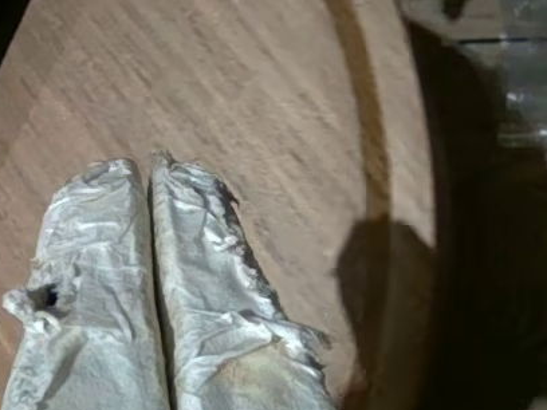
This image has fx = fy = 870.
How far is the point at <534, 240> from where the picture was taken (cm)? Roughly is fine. 81
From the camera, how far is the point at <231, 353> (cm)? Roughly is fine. 9
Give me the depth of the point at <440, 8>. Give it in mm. 815
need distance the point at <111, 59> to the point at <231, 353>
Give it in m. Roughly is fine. 0.18
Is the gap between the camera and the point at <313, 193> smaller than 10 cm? no
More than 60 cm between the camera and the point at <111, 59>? no
